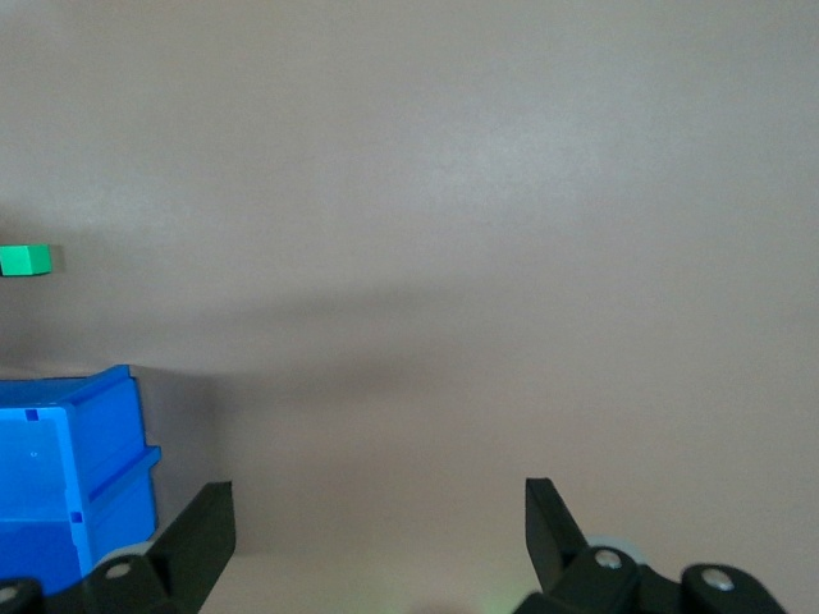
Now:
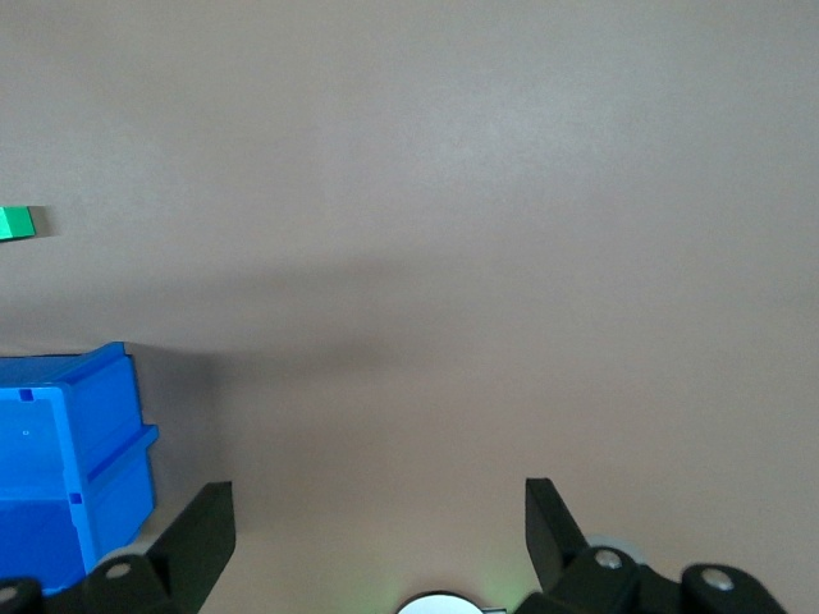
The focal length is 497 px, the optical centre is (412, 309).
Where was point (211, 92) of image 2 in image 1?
[214, 126]
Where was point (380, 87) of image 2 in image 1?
[374, 118]
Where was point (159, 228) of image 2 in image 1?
[164, 254]
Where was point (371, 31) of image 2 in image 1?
[365, 66]
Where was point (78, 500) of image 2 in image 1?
[79, 519]
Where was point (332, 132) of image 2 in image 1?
[328, 161]
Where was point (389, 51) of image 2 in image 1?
[382, 84]
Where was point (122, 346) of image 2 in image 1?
[127, 368]
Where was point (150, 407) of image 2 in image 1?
[153, 428]
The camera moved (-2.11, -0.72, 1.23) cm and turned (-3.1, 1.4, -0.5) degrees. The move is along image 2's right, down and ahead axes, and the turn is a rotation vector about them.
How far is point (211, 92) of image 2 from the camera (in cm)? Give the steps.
Match in image 1: (214, 126)
Lens distortion: small
Corrected for the turn = (214, 126) rotated by (3.1, -1.4, 0.5) degrees = (197, 91)
Shift in x = 197 - 211 = -14 px
Pixels from centre = 197 - 412 = -215 px
Depth = (focal length × move right - pixels from centre × move ahead) / shift = (497 × (-2.11) - (-215) × 1.23) / (-14) = (-1048.67 - (-264.45)) / (-14) = -784.22 / (-14) = 56.0 cm
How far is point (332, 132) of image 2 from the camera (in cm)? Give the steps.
Match in image 1: (328, 161)
Lens distortion: small
Corrected for the turn = (328, 161) rotated by (3.1, -1.4, 0.5) degrees = (315, 130)
Shift in x = 315 - 332 = -17 px
Pixels from centre = 315 - 412 = -97 px
Depth = (focal length × move right - pixels from centre × move ahead) / shift = (497 × (-2.11) - (-97) × 1.23) / (-17) = (-1048.67 - (-119.31)) / (-17) = -929.36 / (-17) = 54.7 cm
